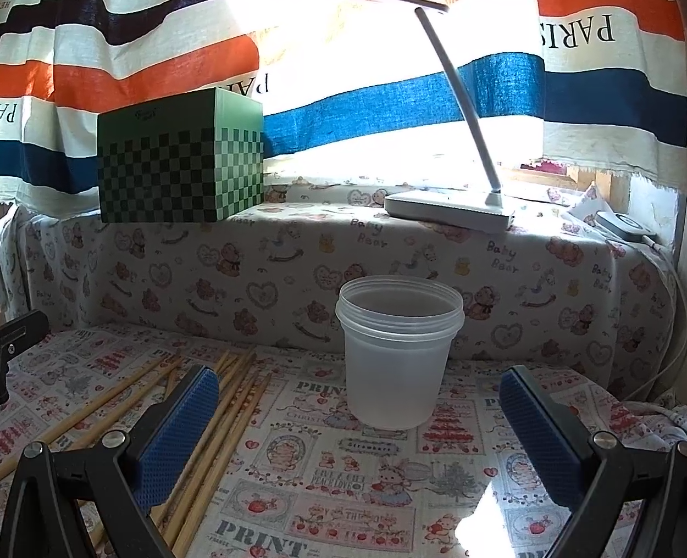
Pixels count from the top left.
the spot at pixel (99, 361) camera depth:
303 millimetres
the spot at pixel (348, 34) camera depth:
350 millimetres
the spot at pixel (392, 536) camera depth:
154 millimetres
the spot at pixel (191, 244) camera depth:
342 millimetres
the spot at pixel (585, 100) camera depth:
266 millimetres
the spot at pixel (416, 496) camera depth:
183 millimetres
